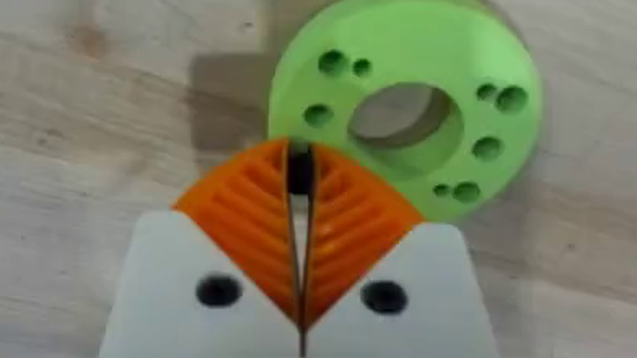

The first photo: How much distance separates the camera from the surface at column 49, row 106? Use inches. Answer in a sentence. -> It's roughly 8.3 in from the lens.
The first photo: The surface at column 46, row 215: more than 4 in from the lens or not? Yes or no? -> yes
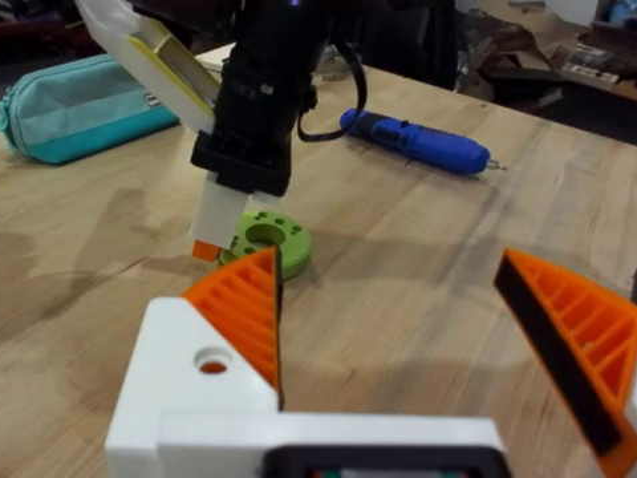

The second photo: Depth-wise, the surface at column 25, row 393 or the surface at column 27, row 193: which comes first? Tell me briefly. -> Going with the surface at column 25, row 393.
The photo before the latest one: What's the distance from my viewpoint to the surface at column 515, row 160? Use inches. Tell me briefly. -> Somewhere near 8.3 in.
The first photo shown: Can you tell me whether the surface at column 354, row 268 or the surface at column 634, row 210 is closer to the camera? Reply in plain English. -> The surface at column 354, row 268, by the look of it.
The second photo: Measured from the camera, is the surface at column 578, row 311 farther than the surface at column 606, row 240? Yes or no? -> no
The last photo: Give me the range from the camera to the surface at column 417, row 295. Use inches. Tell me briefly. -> 17.6 in.
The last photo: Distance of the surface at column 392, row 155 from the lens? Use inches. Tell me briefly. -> Roughly 26.7 in from the viewpoint.
